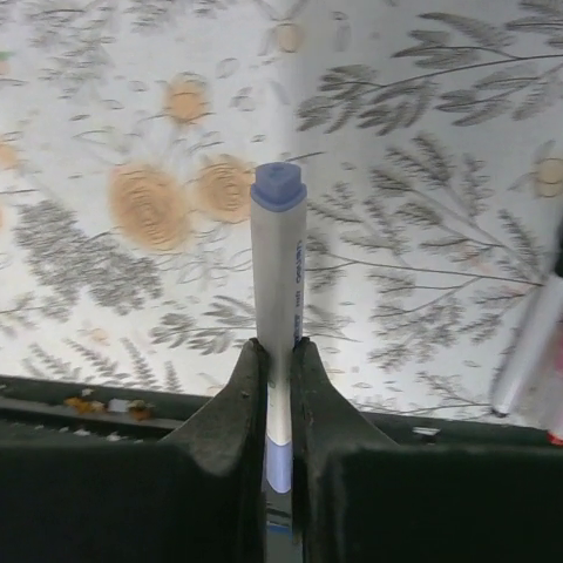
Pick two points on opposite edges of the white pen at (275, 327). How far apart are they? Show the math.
True span ≈ 1.2 cm
Endpoints: (256, 327), (302, 327)
Span in the image = 302 - 256 = 46 px
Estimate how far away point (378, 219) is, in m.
0.195
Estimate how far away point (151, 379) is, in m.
0.287
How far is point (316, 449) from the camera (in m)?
0.070
